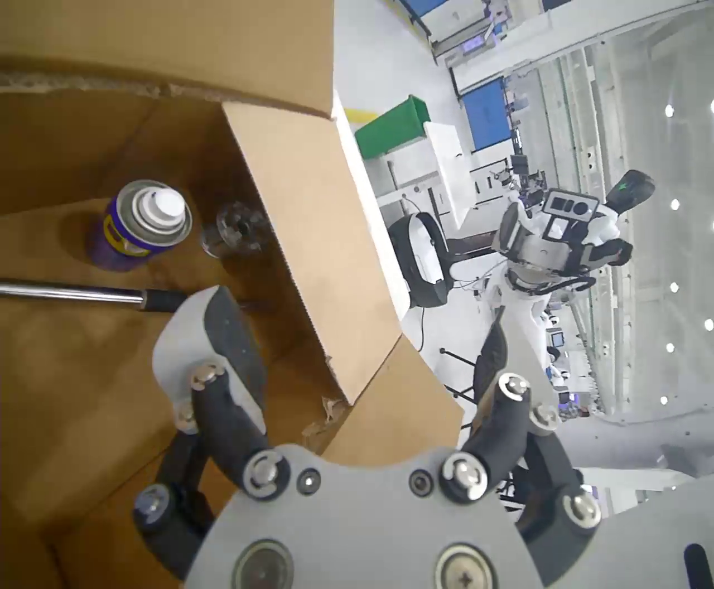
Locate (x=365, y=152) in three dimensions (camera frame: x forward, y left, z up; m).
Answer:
(1.972, -0.012, 1.064)

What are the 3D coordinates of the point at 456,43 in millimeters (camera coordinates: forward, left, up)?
(4478, -1642, 4503)

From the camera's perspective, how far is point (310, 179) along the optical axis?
0.686 ft

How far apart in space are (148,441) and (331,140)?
31.0 cm

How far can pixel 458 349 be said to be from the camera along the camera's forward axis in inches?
120.66

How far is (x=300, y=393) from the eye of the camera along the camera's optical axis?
246 millimetres

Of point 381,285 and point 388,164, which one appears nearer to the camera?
point 381,285

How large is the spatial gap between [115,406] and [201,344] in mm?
212

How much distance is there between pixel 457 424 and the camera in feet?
0.963

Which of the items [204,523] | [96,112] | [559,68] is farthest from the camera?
[559,68]

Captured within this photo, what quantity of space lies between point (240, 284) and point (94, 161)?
0.169m

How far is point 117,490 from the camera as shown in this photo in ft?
0.631

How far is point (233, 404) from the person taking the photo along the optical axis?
71 mm

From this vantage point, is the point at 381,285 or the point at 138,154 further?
the point at 381,285

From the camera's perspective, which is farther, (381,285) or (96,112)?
(381,285)

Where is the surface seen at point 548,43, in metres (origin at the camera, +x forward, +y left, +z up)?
(4.096, -3.134, 4.307)

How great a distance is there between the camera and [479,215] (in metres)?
2.995

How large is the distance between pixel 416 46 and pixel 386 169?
2945mm

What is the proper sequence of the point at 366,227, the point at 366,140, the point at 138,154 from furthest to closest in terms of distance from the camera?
the point at 366,140
the point at 366,227
the point at 138,154

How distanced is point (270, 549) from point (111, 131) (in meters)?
0.226

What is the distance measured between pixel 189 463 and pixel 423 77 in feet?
16.074

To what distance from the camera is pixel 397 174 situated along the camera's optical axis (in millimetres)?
2411

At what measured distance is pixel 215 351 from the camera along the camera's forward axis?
0.079 meters
